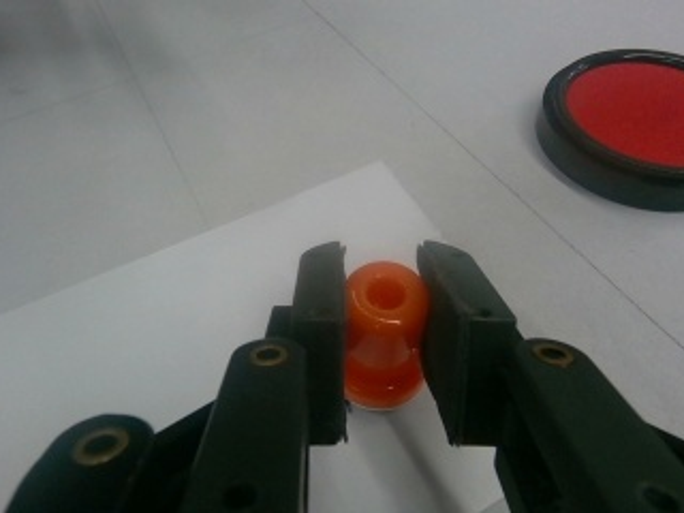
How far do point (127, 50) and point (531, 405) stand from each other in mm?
233

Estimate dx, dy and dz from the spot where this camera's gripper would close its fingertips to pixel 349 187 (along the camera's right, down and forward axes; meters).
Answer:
(-0.006, -0.030, 0.046)

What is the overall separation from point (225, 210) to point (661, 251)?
5.30 inches

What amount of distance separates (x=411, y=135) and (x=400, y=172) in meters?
0.02

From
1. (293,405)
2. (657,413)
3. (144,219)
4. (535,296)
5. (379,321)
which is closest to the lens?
(293,405)

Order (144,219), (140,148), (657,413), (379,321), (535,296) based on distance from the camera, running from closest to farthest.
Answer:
(379,321) < (657,413) < (535,296) < (144,219) < (140,148)

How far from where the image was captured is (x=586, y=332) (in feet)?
0.40

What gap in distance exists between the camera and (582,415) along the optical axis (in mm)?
55

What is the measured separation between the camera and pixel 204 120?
0.18 meters

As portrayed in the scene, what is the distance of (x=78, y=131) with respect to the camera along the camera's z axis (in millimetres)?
185

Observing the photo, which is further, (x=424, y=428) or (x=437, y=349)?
(x=424, y=428)

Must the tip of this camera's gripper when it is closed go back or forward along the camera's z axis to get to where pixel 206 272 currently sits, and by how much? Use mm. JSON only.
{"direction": "forward", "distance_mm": 29}

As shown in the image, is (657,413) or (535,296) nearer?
(657,413)

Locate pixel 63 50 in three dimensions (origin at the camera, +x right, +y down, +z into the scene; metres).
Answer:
(-0.134, -0.099, 0.221)

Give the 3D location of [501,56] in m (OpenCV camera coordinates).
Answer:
(0.068, -0.085, 0.196)

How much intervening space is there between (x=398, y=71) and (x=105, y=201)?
0.412 feet

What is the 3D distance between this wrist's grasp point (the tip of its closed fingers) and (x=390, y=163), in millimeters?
65

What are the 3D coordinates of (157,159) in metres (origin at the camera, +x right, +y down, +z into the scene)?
(-0.069, -0.036, 0.173)

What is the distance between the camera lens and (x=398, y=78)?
19.2 centimetres

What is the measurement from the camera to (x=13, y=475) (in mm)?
110

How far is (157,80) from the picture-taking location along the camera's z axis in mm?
202

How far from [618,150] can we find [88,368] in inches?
6.60

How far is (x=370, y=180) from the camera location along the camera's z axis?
0.16m

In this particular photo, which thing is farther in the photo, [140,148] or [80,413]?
[140,148]

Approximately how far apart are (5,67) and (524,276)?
244 millimetres

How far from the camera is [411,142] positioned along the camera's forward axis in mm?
169

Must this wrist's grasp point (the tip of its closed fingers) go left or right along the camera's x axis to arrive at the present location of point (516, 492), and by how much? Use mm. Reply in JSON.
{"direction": "right", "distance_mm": 16}
